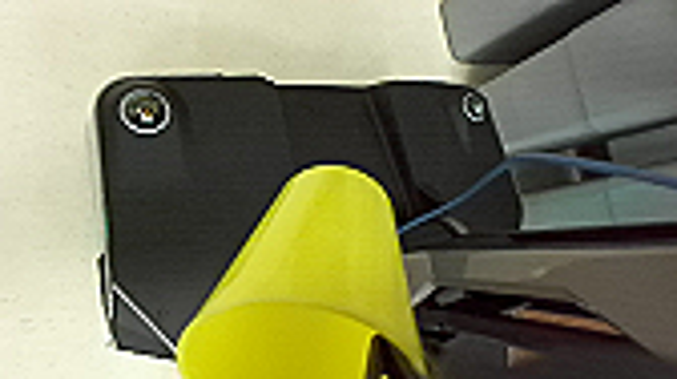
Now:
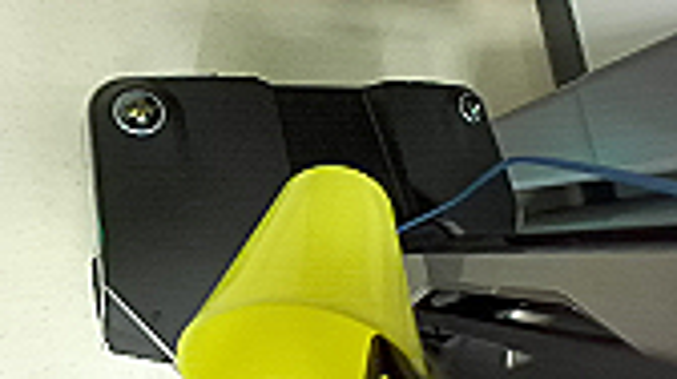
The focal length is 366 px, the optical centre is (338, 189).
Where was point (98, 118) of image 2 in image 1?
[105, 118]
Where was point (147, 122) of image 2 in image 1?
[152, 122]
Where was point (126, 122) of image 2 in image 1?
[134, 122]
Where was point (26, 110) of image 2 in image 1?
[34, 111]
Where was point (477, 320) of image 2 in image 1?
[479, 318]
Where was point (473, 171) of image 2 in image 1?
[477, 170]
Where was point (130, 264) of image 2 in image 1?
[137, 262]
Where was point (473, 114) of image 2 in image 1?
[477, 114]
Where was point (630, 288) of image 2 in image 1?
[630, 285]
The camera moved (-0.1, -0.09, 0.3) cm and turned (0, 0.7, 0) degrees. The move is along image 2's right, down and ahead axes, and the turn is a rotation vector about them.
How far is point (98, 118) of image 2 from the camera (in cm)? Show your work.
Same point in image 1: (105, 118)
Lens distortion: small
Without the rotation = (105, 118) rotated by (0, -0.7, 0) degrees = (99, 117)
Parallax in x = 99 − 98 = 1 px, too small to triangulate
Depth ≈ 41.1 cm
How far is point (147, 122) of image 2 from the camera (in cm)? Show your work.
Same point in image 1: (152, 122)
Lens distortion: small
Without the rotation = (152, 122) rotated by (0, -0.7, 0) degrees = (146, 122)
Parallax in x = 146 − 147 = -1 px, too small to triangulate
Depth ≈ 43.0 cm
